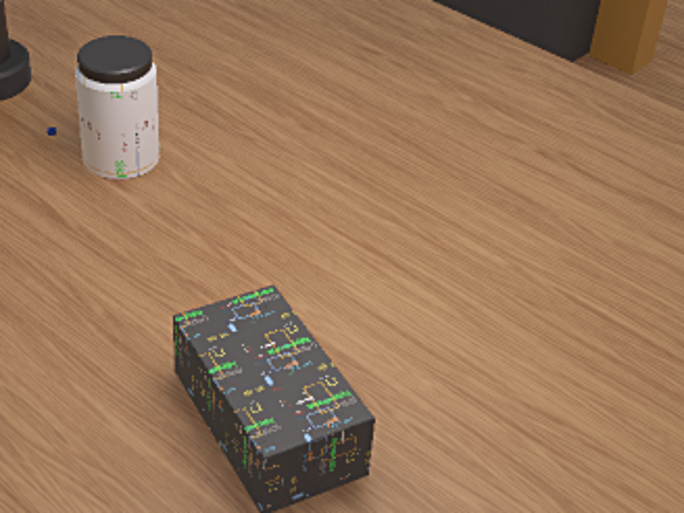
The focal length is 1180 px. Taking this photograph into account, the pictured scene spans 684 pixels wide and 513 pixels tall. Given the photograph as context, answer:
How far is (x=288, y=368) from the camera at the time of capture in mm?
910

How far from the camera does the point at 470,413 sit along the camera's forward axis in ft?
3.203

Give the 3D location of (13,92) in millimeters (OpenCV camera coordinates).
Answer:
(-366, -182, 1292)

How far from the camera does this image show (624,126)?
1329 mm

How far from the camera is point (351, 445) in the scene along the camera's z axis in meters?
0.882

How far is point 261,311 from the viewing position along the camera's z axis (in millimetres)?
957

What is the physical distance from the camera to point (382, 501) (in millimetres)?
900

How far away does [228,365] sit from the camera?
907mm

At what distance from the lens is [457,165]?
1249mm

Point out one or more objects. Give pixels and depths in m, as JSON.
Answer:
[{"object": "jar", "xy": [117, 107], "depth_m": 1.130}, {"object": "box", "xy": [272, 399], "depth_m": 0.883}]

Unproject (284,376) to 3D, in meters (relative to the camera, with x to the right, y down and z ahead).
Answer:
(-0.044, 0.091, 0.903)

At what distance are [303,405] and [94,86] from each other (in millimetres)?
419
